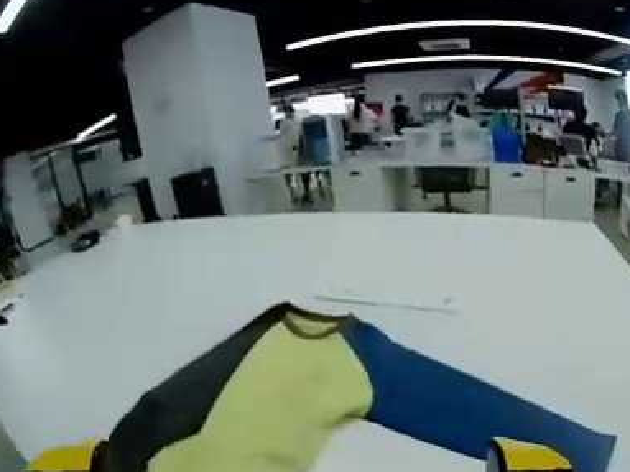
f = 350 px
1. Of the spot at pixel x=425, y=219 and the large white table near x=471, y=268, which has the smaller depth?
The large white table near x=471, y=268
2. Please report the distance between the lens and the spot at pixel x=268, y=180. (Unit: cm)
355.4 cm
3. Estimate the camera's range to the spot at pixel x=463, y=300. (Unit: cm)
59.7 cm
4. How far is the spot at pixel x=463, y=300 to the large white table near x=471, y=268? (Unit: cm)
14.2 cm
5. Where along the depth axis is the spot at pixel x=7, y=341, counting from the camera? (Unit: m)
0.694 m
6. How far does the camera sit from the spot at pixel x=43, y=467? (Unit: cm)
6.0 cm
